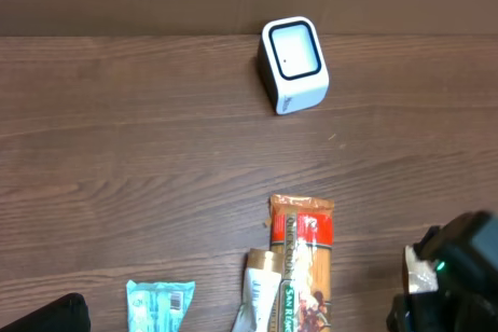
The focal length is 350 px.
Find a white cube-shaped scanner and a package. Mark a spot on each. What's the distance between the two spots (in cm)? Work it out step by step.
White cube-shaped scanner: at (292, 69), depth: about 53.1 cm
Package: at (302, 213), depth: about 50.5 cm
Difference across the image: about 21.8 cm
Depth difference = 53.1 - 50.5 = 2.6 cm
Straight-line distance = sqrt(difference across the image^2 + depth difference^2) = sqrt(21.8^2 + 2.6^2) = 22.0 cm
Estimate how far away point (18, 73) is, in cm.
52.7
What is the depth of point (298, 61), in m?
0.534
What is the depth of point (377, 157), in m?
0.590
